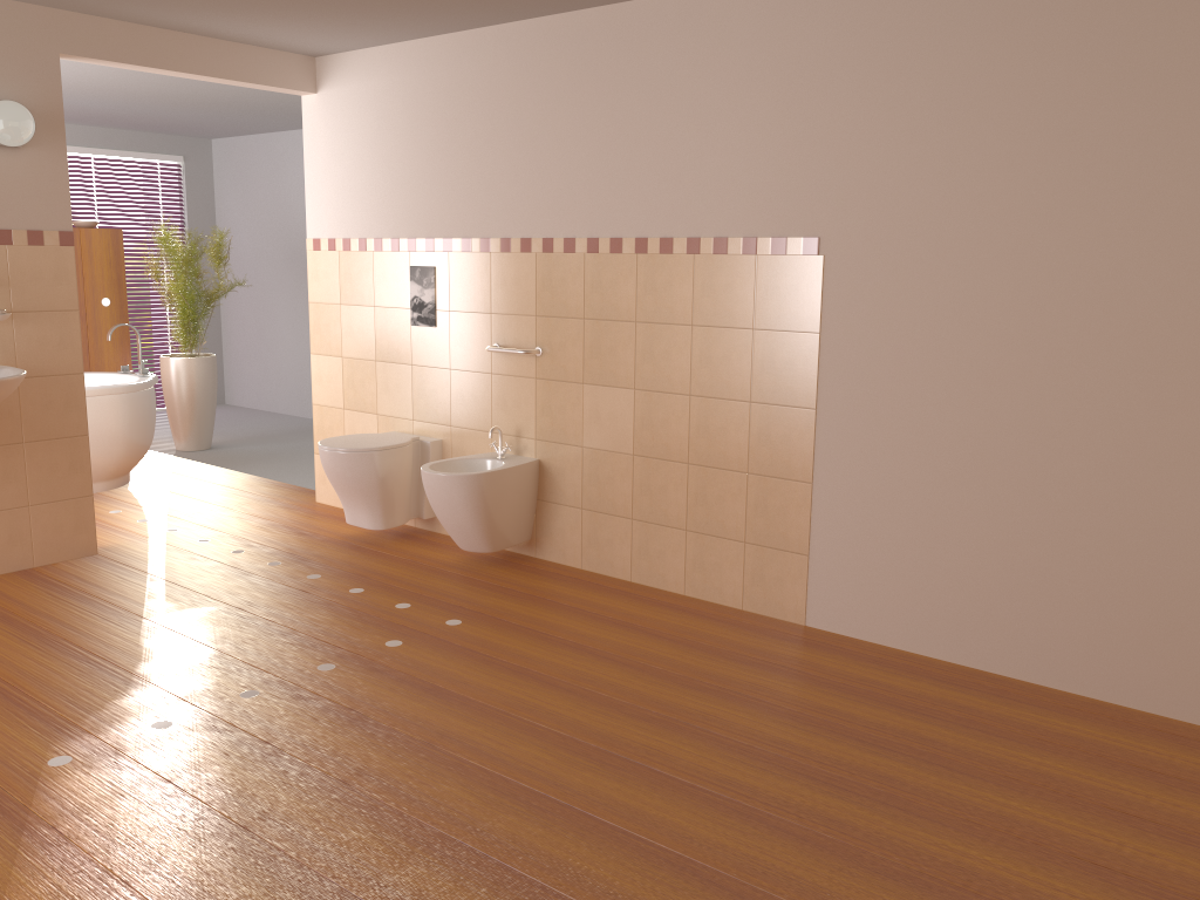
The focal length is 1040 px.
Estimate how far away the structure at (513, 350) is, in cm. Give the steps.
Endpoints: (486, 346), (542, 352)
Real span ≈ 24.3 cm
Span in the image = sqrt((542 - 486)^2 + (352 - 346)^2) = 56 px
Distance = focal length * real span / span in the image = 1040 * 24.3 / 56 = 451.3 cm
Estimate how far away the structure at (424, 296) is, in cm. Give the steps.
Endpoints: (422, 265), (423, 326)
Real span ≈ 28.3 cm
Span in the image = sqrt((423 - 422)^2 + (326 - 265)^2) = 61 px
Distance = focal length * real span / span in the image = 1040 * 28.3 / 61 = 482.5 cm
